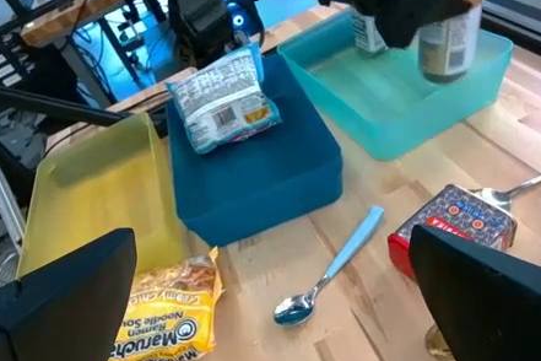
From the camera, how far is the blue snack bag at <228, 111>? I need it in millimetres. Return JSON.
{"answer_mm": 543}
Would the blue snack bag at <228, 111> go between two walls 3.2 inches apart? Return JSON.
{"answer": false}
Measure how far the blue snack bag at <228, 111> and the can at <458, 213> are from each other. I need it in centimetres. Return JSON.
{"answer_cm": 31.3}
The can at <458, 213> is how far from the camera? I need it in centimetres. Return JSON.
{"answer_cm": 33.9}
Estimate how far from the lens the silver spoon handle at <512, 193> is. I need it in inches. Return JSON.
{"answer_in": 15.0}
